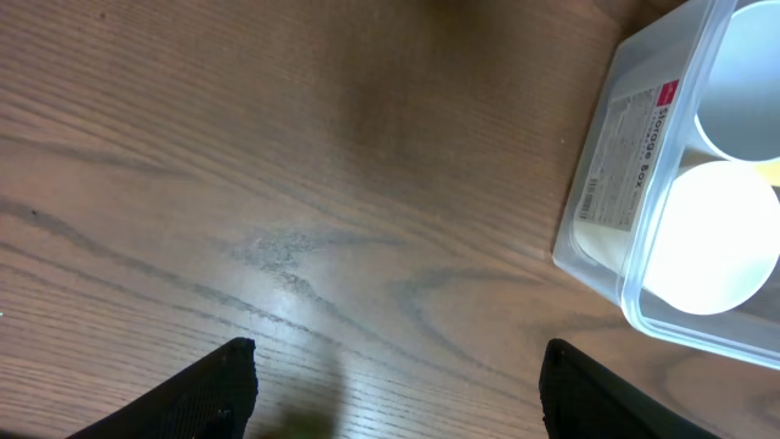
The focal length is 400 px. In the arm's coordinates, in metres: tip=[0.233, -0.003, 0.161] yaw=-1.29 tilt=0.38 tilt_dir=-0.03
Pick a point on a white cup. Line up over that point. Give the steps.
White cup: at (716, 249)
Where the gripper would land: (364, 246)
Offset right in the picture ≈ 0.173 m
Offset up in the picture ≈ 0.012 m
Picture right, in the arm's axes = (cos(yaw), sin(yaw)) = (cos(-1.29), sin(-1.29)) = (0.277, -0.961)
Picture up, in the arm's axes = (-sin(yaw), cos(yaw)) = (0.961, 0.277)
Move = offset right × picture right + offset up × picture up = 0.173 × (0.277, -0.961) + 0.012 × (0.961, 0.277) = (0.059, -0.163) m
Target = tip + move = (0.233, -0.003) + (0.059, -0.163) = (0.292, -0.166) m
Length of the move = √(0.059² + (-0.163)²) = 0.173 m
Already lined up (within 0.02 m)? 0.173 ≥ 0.02, so no
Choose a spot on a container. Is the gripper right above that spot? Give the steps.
Container: at (629, 168)
Where the gripper would land: (364, 246)
Offset right in the picture ≈ 0.141 m
Offset up in the picture ≈ 0.052 m
Picture right, in the arm's axes = (cos(yaw), sin(yaw)) = (cos(-1.29), sin(-1.29)) = (0.277, -0.961)
Picture up, in the arm's axes = (-sin(yaw), cos(yaw)) = (0.961, 0.277)
Move = offset right × picture right + offset up × picture up = 0.141 × (0.277, -0.961) + 0.052 × (0.961, 0.277) = (0.089, -0.121) m
Target = tip + move = (0.233, -0.003) + (0.089, -0.121) = (0.322, -0.124) m
Length of the move = √(0.089² + (-0.121)²) = 0.150 m
Lined up (within 0.02 m)? 0.150 ≥ 0.02, so no
